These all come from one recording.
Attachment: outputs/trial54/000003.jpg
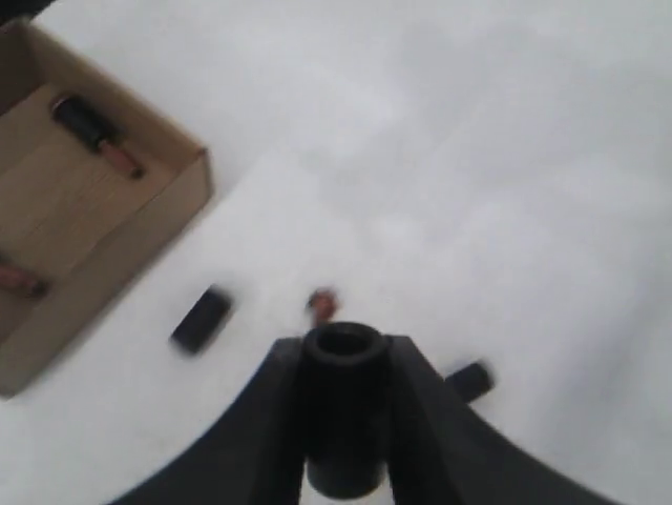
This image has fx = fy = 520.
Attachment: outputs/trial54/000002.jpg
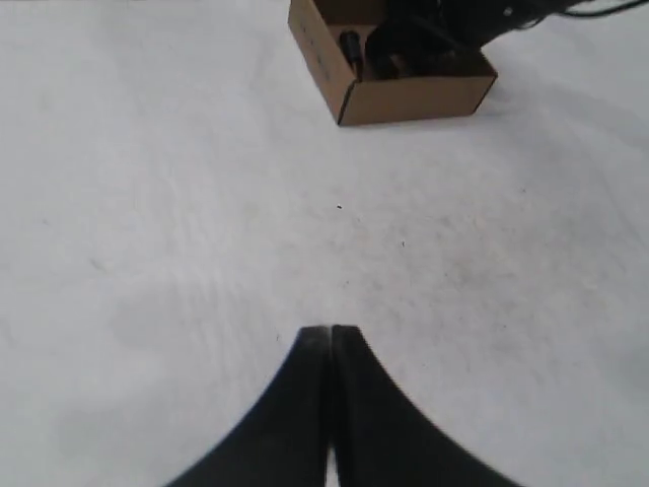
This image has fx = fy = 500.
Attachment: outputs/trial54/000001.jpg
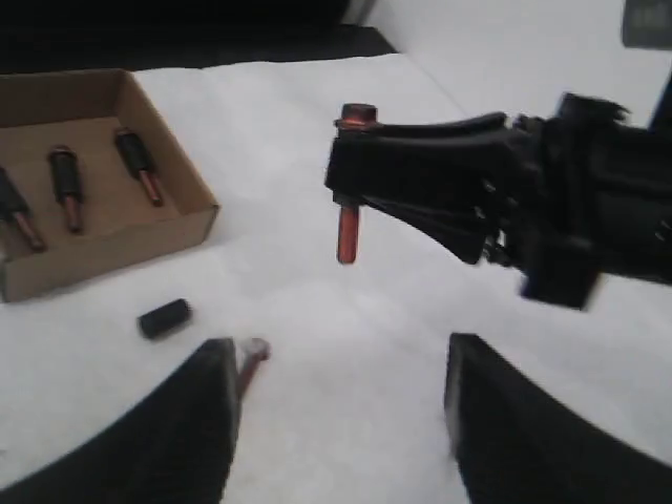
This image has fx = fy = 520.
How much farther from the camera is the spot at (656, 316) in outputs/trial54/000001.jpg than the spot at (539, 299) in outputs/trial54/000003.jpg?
29.4 cm
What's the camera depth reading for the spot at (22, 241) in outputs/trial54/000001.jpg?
35.8 cm
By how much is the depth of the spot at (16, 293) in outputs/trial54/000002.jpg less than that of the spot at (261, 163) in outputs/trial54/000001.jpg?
21.8 cm
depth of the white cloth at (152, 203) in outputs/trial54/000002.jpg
34.5 cm
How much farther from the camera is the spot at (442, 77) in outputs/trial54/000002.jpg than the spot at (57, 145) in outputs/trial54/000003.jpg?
8.6 cm
